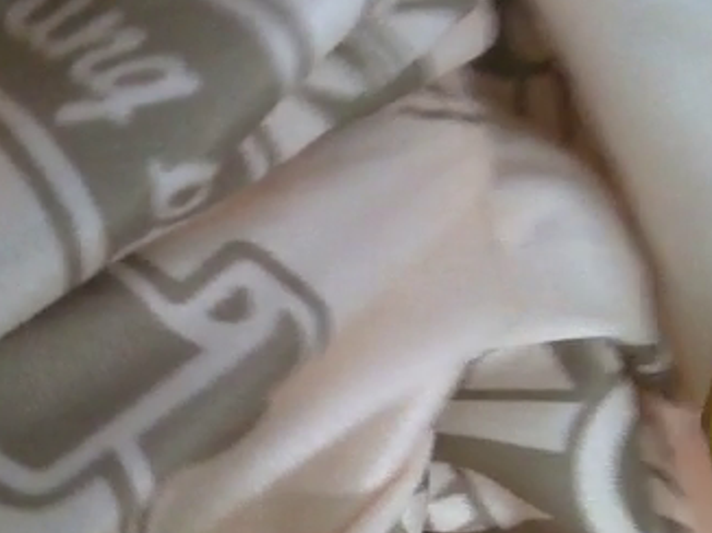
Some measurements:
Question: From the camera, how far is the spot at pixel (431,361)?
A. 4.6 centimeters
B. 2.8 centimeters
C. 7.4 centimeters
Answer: C

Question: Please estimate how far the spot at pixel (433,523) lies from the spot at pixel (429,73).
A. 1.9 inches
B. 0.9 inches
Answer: A

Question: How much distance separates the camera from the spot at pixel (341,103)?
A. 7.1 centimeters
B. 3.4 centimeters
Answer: A

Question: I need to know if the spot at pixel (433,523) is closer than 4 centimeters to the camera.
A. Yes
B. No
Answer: B

